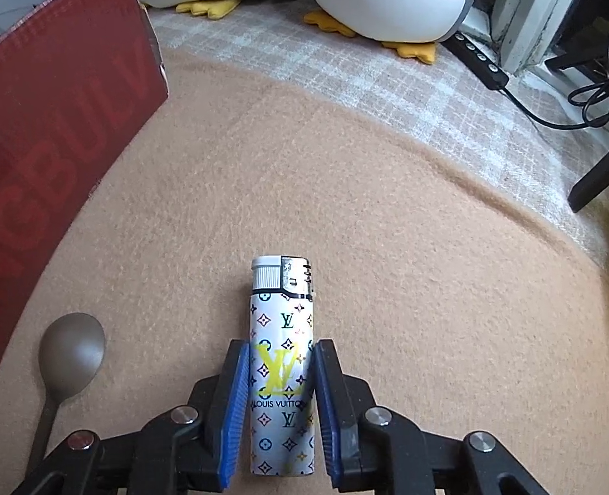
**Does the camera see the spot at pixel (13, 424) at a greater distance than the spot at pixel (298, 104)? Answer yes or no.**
no

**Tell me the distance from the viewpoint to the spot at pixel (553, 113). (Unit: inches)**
8.4 in

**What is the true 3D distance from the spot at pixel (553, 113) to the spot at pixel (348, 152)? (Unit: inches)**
7.8 in

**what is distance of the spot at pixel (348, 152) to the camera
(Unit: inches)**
7.0 in

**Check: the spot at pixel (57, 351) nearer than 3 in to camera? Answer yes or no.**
no

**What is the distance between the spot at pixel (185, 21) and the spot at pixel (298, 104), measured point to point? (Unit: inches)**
6.1 in

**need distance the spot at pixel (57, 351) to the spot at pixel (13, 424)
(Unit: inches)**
2.3 in

